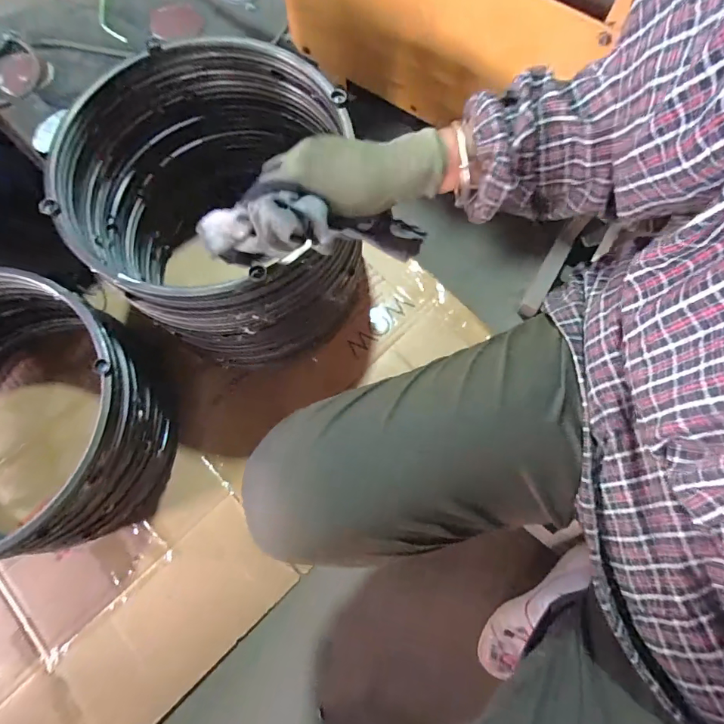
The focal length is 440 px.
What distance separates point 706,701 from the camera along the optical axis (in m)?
0.278

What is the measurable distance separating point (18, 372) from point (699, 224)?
1.012 m

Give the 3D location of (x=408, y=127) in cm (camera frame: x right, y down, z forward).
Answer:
(10.3, -51.8, 97.5)

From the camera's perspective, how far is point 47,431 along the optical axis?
0.748 metres

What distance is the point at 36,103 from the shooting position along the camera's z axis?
1.012m

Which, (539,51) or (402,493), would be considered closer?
(402,493)

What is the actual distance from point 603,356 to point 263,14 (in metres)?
1.236

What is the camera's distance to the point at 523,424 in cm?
33.8

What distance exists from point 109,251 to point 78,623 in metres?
0.597

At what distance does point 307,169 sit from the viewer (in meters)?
0.386

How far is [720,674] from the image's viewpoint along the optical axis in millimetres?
267

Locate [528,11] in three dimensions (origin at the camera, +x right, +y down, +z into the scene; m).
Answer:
(0.220, -0.463, 0.584)

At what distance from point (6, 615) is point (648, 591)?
92.3 cm

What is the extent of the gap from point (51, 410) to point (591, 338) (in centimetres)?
84.3

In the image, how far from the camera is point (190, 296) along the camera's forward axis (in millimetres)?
526

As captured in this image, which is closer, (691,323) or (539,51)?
(691,323)

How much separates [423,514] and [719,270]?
0.236 meters

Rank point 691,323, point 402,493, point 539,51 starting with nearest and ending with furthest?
point 691,323
point 402,493
point 539,51

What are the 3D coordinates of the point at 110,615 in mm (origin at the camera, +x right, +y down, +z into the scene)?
(-406, 410, 713)

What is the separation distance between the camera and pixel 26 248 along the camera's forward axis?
30.75 inches

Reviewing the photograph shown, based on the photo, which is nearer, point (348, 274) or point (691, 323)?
point (691, 323)

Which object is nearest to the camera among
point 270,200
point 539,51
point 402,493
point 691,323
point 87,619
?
point 691,323

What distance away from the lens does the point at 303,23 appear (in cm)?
85.6
